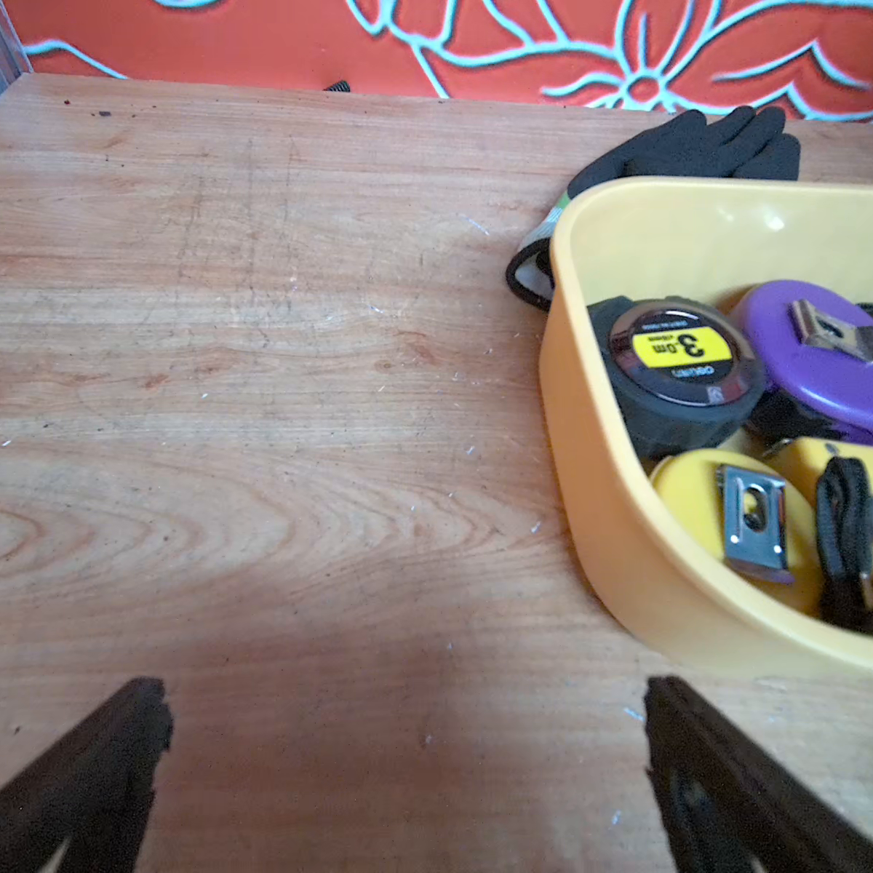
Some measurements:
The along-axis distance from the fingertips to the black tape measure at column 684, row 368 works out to 99 millimeters.
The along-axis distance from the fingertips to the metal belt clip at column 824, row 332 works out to 121 millimeters.
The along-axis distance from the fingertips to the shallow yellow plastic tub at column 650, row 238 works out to 150 millimeters.
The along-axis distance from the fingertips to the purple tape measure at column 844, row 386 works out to 102 millimeters.
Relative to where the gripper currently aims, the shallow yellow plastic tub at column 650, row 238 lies 105 millimeters right and 62 millimeters up.
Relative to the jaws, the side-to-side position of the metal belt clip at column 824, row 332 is 166 millimeters right.
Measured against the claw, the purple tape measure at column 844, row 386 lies right.
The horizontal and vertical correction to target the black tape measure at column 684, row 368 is 102 millimeters right and 28 millimeters up.
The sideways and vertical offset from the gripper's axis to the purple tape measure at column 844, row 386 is 163 millimeters right and 20 millimeters up.
